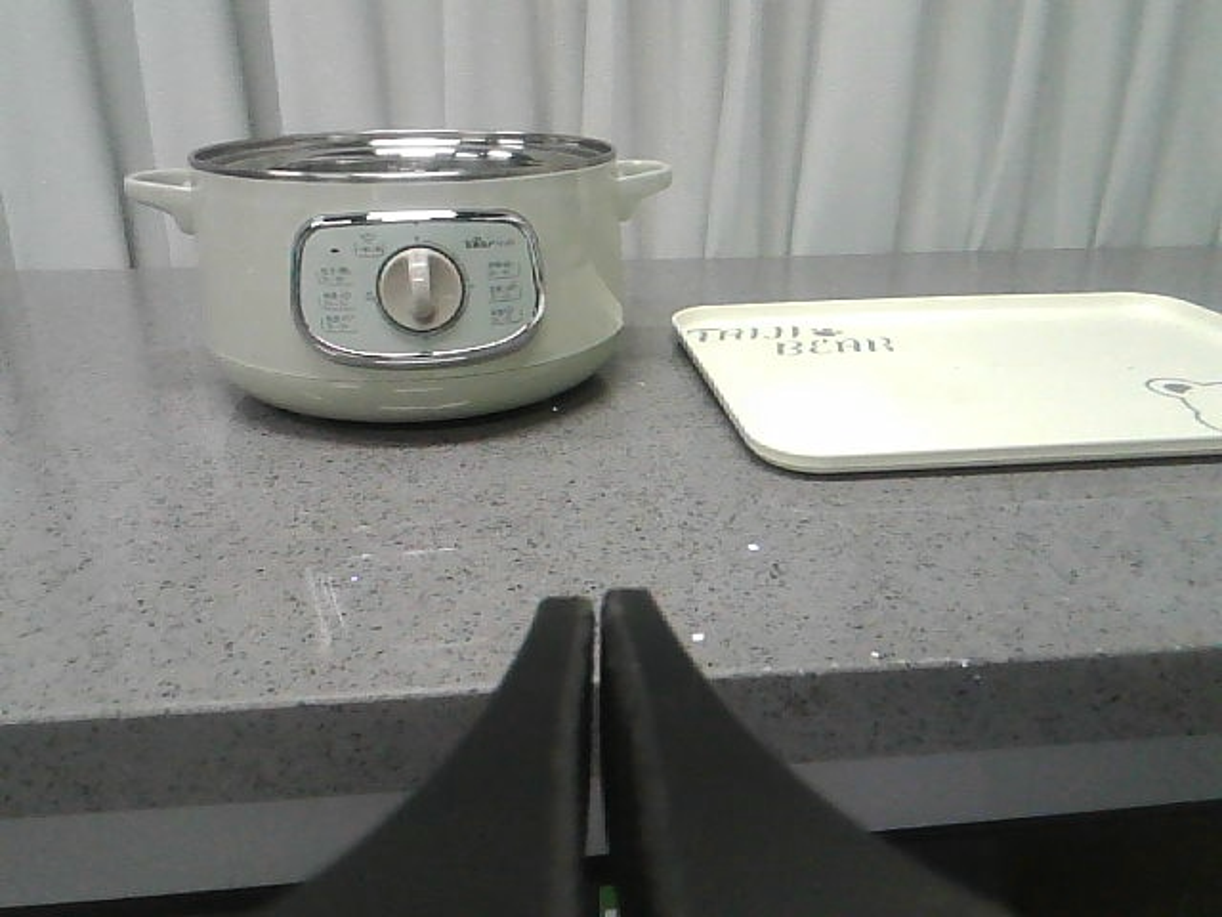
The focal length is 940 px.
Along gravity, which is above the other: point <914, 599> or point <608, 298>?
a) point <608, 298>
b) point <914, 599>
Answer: a
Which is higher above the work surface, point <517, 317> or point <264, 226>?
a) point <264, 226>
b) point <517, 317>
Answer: a
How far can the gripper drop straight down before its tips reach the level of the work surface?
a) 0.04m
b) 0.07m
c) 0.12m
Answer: c
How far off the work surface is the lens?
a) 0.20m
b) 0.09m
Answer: a
